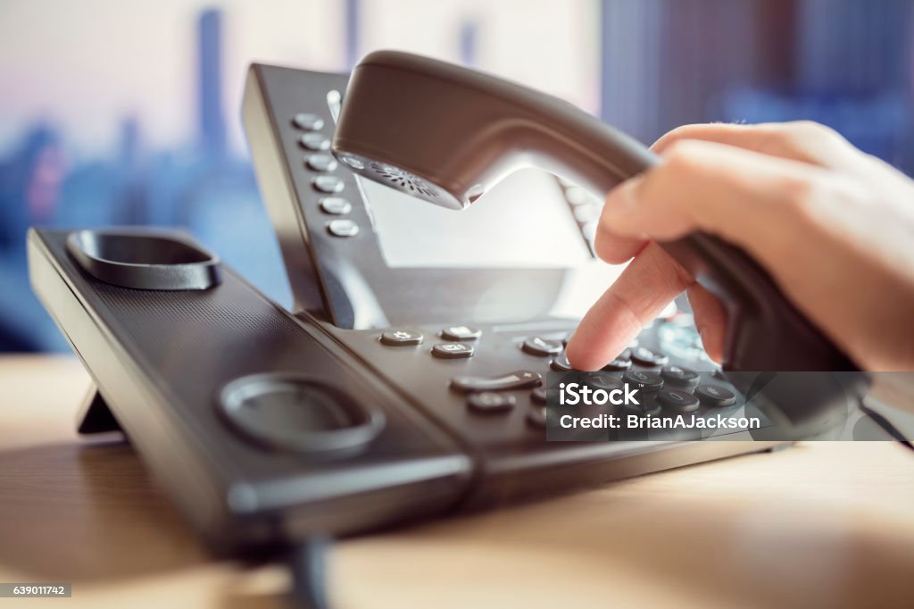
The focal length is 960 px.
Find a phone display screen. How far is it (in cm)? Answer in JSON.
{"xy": [481, 228], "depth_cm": 41.2}
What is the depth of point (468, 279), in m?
0.391
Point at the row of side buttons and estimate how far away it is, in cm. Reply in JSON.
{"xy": [324, 179], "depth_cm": 38.8}
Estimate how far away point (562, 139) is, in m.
0.309
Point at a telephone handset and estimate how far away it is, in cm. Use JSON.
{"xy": [559, 139], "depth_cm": 31.0}
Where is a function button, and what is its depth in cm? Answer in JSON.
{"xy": [496, 381], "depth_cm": 29.8}
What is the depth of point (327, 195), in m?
0.387
